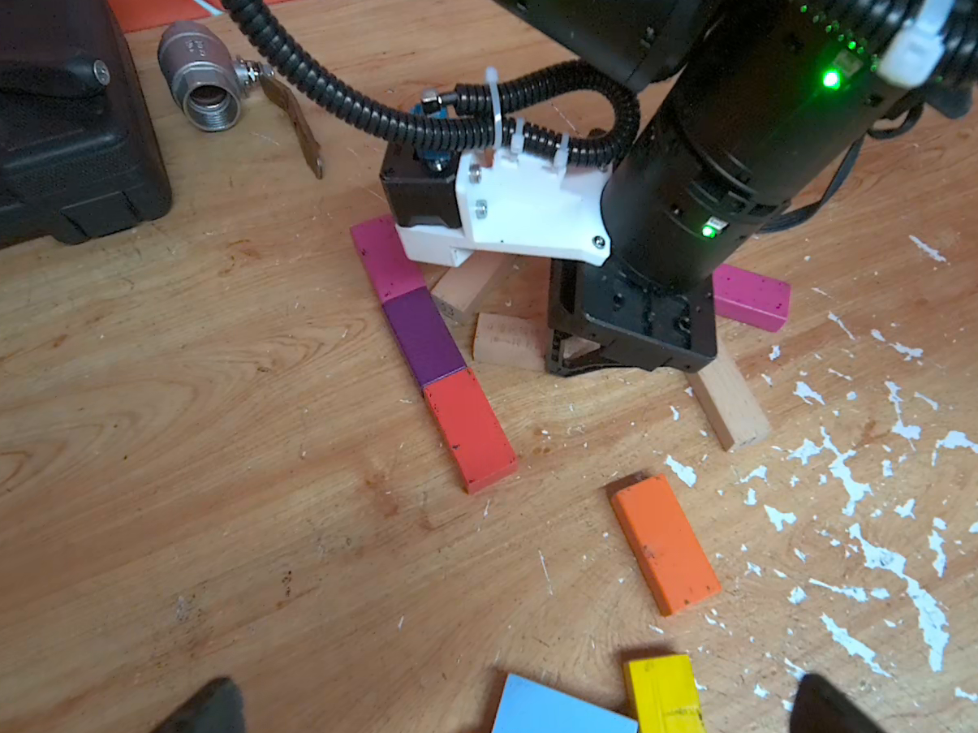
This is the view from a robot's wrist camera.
Operator: Counting items across the picture from one side, which side, left or right, should you count from for the plain block at pixel [434, 358] to be counted before the yellow block at pixel [661, 683]?
Robot: left
Operator: Facing the camera, which way do I nudge the plain block at pixel [434, 358] so it gets nearer the yellow block at pixel [661, 683], my right or left?
Robot: left
Operator: Suppose a robot drags the orange block at pixel [678, 571] a little to the right. Relative to the image, is that toward the centre or away from the centre?
Robot: away from the centre
Operator: If the image were mistakenly rotated a full 360 degrees, which side of centre would the orange block at pixel [678, 571] land on, right or left?
Robot: right
